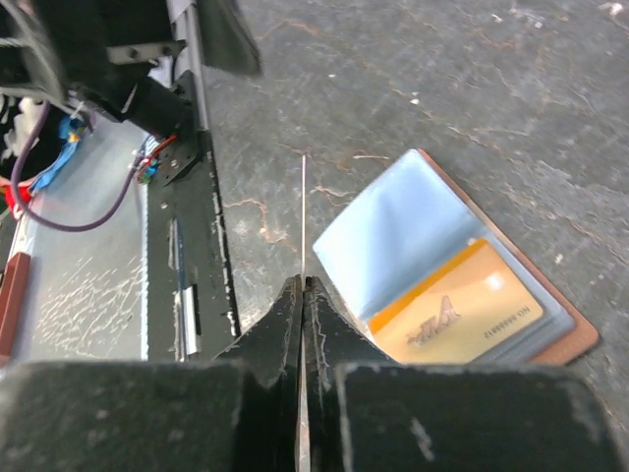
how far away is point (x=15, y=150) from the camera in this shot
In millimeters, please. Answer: roughly 833 mm
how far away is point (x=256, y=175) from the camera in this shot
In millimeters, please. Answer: roughly 417 mm
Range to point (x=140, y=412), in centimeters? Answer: roughly 3.1 cm
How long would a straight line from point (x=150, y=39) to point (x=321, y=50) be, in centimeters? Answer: roughly 20.7 cm
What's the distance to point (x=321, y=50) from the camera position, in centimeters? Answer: roughly 43.0 cm
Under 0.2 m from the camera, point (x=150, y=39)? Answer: no
